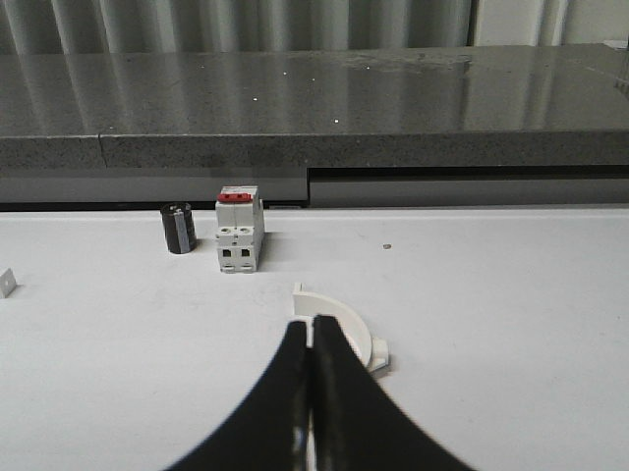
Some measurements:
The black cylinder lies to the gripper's left.
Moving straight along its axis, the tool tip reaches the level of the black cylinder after 35.2 cm.
